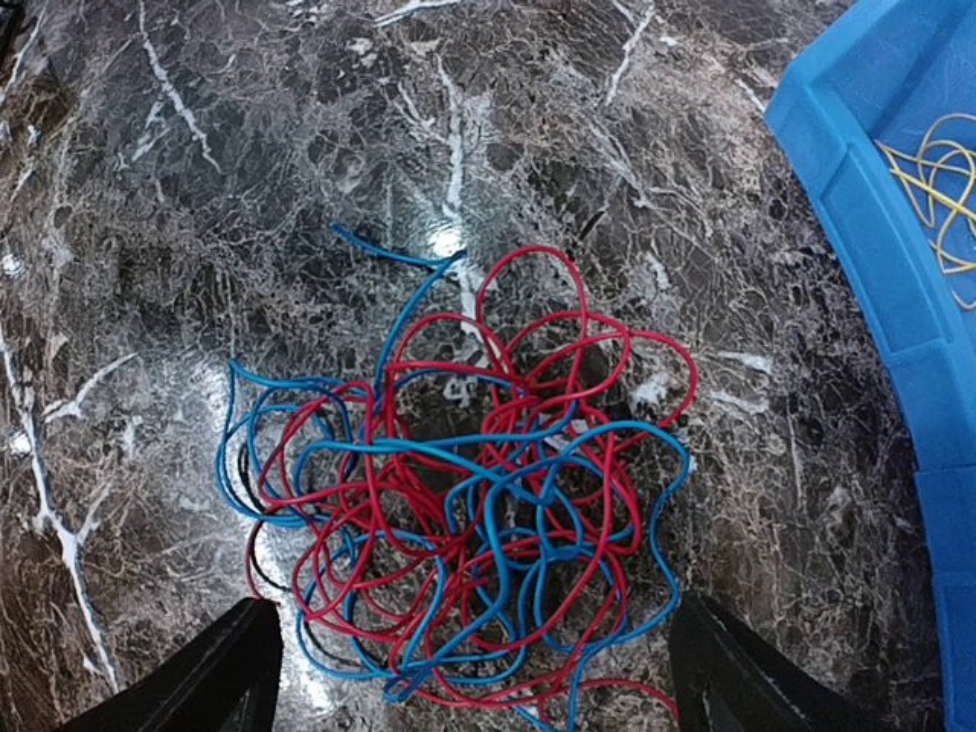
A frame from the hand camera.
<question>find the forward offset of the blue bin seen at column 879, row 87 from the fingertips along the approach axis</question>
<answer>Around 11.5cm.</answer>
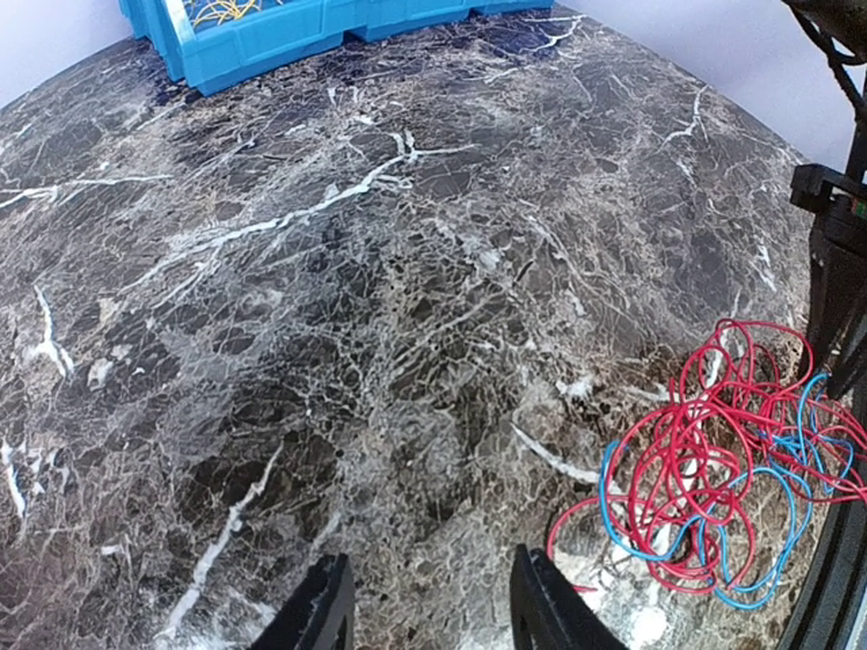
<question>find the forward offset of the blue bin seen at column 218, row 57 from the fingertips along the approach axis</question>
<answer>Around 24.7cm.</answer>
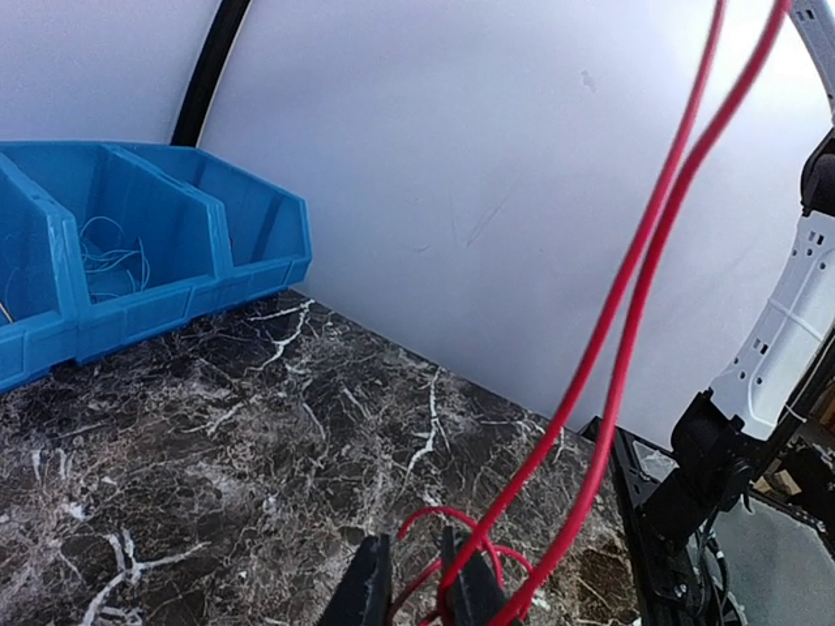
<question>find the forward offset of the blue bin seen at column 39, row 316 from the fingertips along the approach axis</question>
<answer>Around 12.8cm.</answer>
